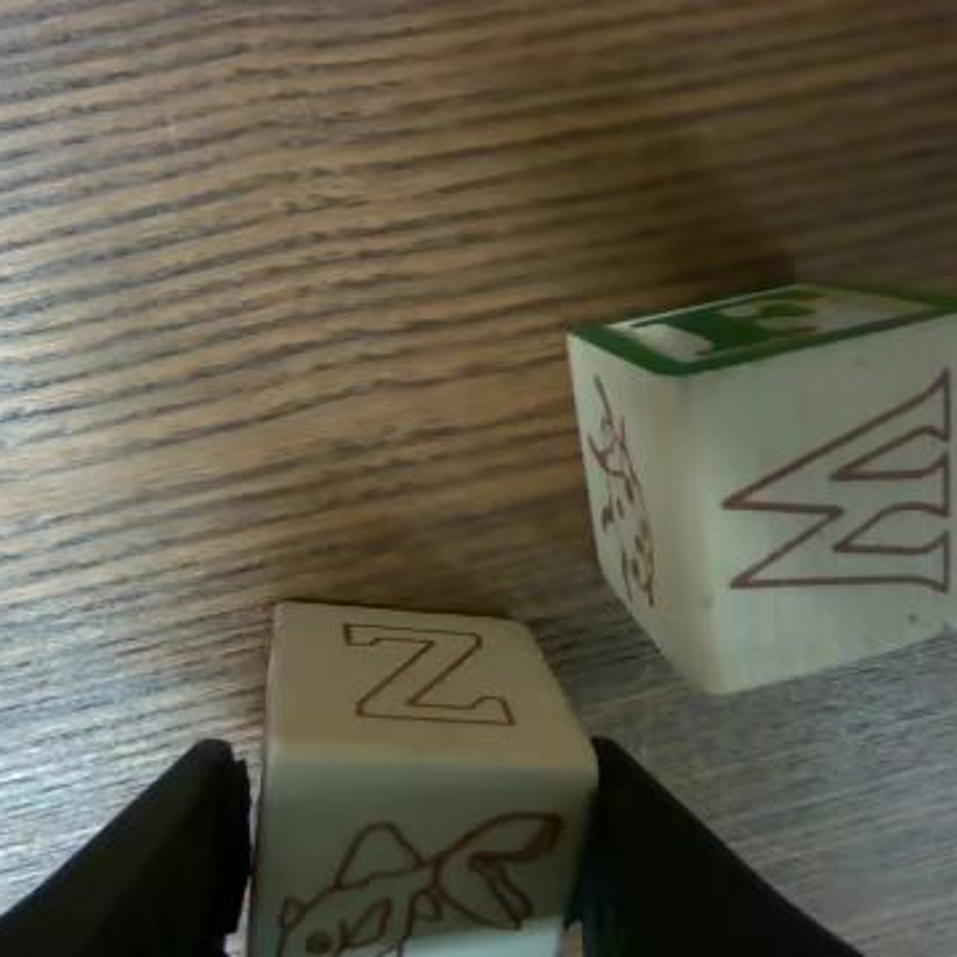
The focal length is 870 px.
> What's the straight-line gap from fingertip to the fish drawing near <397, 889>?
The fish drawing near <397, 889> is 1.6 cm away.
